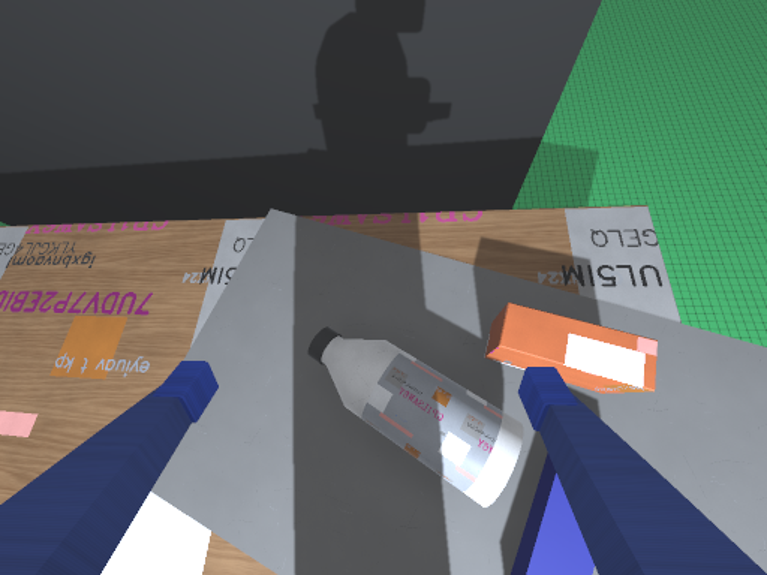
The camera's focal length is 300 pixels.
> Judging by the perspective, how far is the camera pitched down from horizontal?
around 68 degrees
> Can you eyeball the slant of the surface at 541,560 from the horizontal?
around 0 degrees
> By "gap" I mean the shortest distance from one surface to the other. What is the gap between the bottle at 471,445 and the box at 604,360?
around 3.4 cm
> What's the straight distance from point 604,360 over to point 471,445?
around 10.4 cm
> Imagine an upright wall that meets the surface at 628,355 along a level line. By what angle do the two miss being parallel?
around 90 degrees
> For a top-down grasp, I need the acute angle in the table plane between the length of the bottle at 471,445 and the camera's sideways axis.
around 32 degrees
